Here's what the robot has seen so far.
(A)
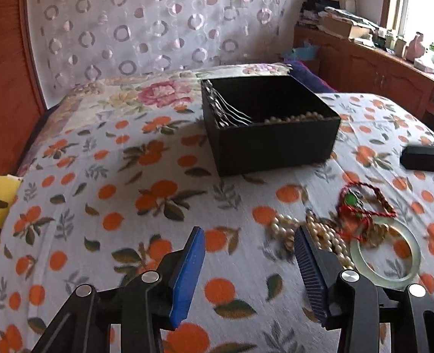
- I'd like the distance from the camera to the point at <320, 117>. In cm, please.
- 23.2 centimetres
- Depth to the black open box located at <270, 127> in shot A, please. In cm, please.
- 19.8 centimetres
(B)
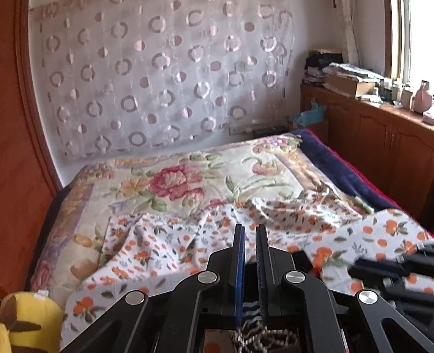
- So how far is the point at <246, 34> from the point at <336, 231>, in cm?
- 188.9 centimetres
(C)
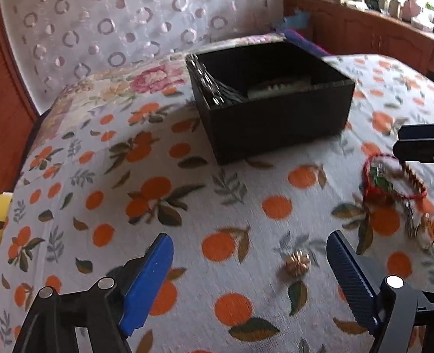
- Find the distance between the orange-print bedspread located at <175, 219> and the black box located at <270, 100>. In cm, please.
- 10.9 centimetres
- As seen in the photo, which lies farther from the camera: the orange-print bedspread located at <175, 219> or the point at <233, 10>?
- the point at <233, 10>
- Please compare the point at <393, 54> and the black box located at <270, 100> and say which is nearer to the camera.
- the black box located at <270, 100>
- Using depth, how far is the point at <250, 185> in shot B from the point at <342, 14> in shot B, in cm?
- 179.6 centimetres
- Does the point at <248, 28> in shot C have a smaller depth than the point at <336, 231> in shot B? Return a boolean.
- false
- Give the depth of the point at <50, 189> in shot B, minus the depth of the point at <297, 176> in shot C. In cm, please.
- 84.8 centimetres
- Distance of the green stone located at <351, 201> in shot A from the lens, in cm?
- 19.2 centimetres
